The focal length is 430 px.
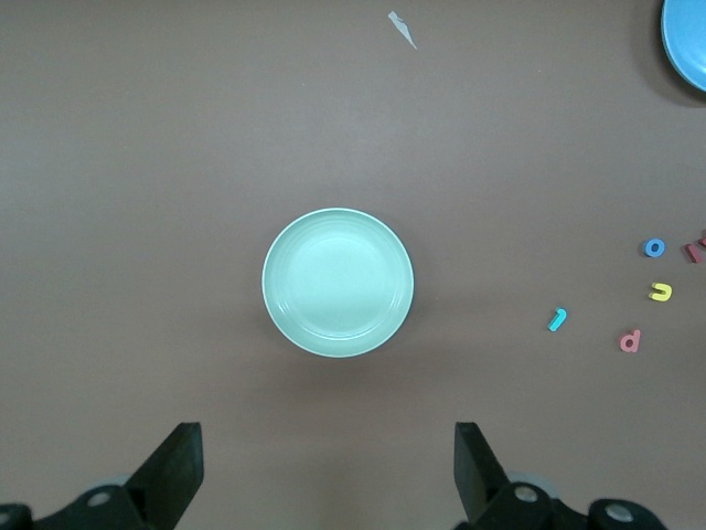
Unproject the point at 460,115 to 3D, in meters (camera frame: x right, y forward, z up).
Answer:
(0.134, 0.549, 0.199)

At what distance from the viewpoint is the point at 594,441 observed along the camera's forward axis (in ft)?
2.00

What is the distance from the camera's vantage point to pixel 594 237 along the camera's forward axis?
1.868 feet

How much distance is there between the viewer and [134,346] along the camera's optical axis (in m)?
0.60

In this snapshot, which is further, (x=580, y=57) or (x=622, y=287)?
(x=622, y=287)

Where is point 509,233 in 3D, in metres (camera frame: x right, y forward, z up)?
(0.204, 0.570, 0.049)

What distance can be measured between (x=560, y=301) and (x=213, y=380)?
0.49 m

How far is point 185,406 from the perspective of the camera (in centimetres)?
60.9

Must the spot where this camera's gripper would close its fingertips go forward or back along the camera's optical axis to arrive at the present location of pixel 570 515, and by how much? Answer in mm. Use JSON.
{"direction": "back", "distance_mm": 60}

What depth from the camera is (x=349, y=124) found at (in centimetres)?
55.2

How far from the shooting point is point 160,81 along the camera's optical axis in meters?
0.55

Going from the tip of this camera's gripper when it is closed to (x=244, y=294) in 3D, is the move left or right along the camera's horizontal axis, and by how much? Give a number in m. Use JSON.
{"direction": "left", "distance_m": 0.143}

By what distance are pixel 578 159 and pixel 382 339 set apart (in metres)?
0.35

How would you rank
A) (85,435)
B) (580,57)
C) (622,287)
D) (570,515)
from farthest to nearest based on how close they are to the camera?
(85,435), (622,287), (580,57), (570,515)

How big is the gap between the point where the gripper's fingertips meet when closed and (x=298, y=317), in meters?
0.42

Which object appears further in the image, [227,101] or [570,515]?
[227,101]

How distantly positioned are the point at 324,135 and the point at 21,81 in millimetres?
398

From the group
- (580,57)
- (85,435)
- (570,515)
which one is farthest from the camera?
(85,435)

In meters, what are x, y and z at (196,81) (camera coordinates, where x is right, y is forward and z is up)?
(-0.205, 0.546, 0.243)

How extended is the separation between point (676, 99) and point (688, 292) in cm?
25.4

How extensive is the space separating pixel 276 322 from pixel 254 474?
242 mm

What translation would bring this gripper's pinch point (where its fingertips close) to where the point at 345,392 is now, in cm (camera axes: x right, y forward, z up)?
(-0.5, 43.9, -11.1)

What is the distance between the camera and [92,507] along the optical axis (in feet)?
0.33

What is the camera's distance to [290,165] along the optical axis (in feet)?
1.84

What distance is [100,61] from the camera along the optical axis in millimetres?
544

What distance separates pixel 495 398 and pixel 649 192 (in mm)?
344

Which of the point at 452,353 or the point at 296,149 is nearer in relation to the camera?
the point at 296,149
